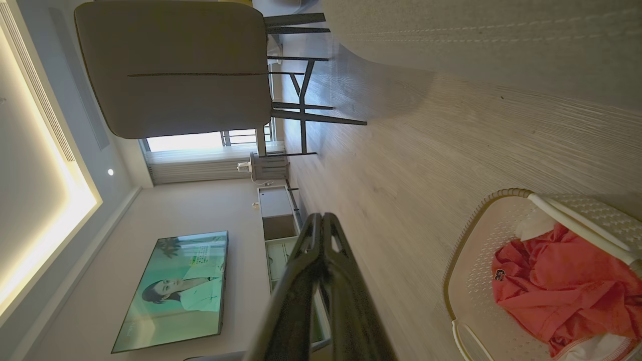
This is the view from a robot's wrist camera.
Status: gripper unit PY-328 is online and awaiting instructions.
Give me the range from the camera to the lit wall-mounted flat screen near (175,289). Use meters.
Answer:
2.13 meters
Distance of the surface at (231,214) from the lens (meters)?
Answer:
3.22 meters
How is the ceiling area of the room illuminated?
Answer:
A warm, glowing strip of light runs along the recessed part of the ceiling.
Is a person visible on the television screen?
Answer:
Yes, a person is shown.
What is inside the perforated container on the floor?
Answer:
Red-orange fabric
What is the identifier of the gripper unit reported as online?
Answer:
PY-328
